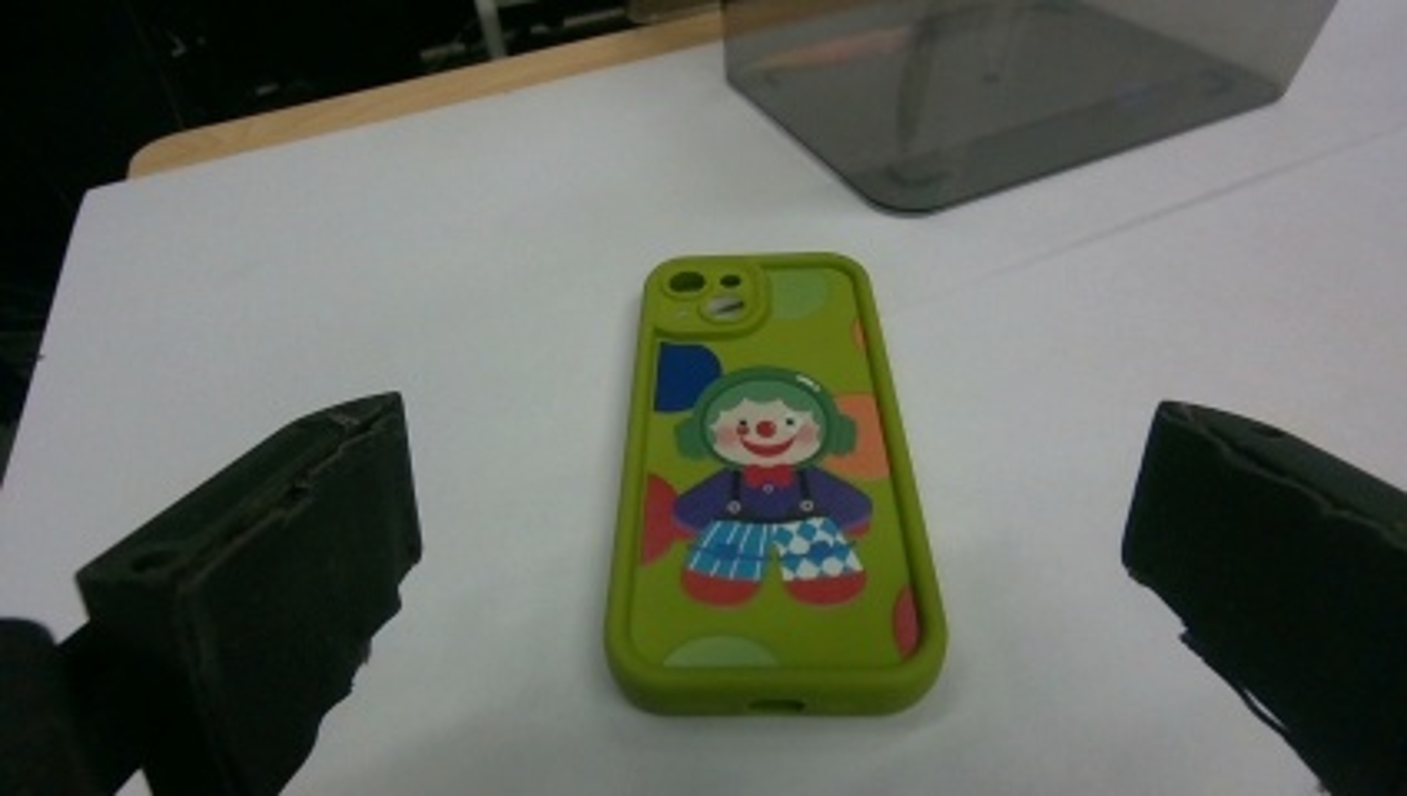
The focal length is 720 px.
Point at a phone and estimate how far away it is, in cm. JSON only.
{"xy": [774, 605], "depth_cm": 16.4}
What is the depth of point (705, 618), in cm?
16.3
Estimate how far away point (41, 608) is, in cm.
18.6
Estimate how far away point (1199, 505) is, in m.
0.08
